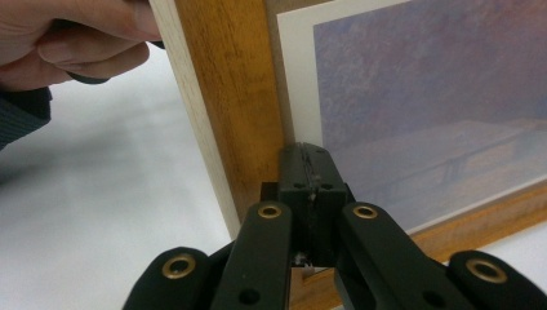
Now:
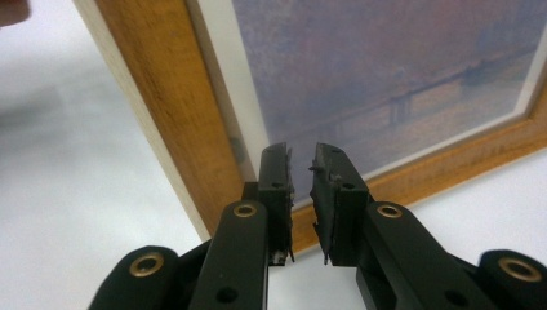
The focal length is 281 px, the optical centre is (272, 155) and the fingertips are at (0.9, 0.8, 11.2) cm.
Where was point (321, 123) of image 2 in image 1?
[379, 184]
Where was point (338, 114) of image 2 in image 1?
[396, 175]
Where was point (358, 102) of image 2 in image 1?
[416, 164]
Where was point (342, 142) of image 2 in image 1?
[394, 201]
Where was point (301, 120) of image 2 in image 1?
[361, 182]
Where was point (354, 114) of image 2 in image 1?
[410, 175]
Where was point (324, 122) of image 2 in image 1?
[382, 182]
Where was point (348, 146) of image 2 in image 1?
[400, 204]
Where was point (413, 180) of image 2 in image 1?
[457, 234]
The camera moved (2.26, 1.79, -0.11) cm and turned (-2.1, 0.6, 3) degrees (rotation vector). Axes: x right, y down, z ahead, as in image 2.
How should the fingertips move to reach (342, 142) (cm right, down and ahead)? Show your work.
In image 1: (394, 201)
Lens distortion: small
Without the rotation = (394, 201) rotated by (2.1, -0.6, -3) degrees = (392, 184)
Disparity in x = 392 - 342 = 50 px
Pixels from centre = 392 - 272 = 120 px
Depth = (focal length * move right - pixels from centre * move ahead) / disparity = (281 * 2.26 - 120 * (-0.11)) / 50 = (635.06 - (-13.2)) / 50 = 648.26 / 50 = 13.0 cm
Right of the camera = (x - centre x) * depth / focal length = (342 - 272) * 13.0 / 281 = 3.2 cm
Down from the camera = (y - centre y) * depth / focal length = (142 - 155) * 13.0 / 281 = -0.6 cm
Offset = (right, down, depth) - fingertips = (3.2, -0.6, 13.0) - (0.9, 0.8, 11.2) = (2.3, -1.4, 1.8) cm
Would closing now pinch that exact spot? no
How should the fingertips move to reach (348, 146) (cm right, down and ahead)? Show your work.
In image 1: (400, 204)
Lens distortion: small
Without the rotation = (400, 204) rotated by (2.1, -0.6, -3) degrees = (398, 187)
Disparity in x = 398 - 348 = 50 px
Pixels from centre = 398 - 272 = 126 px
Depth = (focal length * move right - pixels from centre * move ahead) / disparity = (281 * 2.26 - 126 * (-0.11)) / 50 = (635.06 - (-13.86)) / 50 = 648.92 / 50 = 13.0 cm
Right of the camera = (x - centre x) * depth / focal length = (348 - 272) * 13.0 / 281 = 3.5 cm
Down from the camera = (y - centre y) * depth / focal length = (146 - 155) * 13.0 / 281 = -0.4 cm
Offset = (right, down, depth) - fingertips = (3.5, -0.4, 13.0) - (0.9, 0.8, 11.2) = (2.6, -1.2, 1.8) cm
Would closing now pinch that exact spot? no
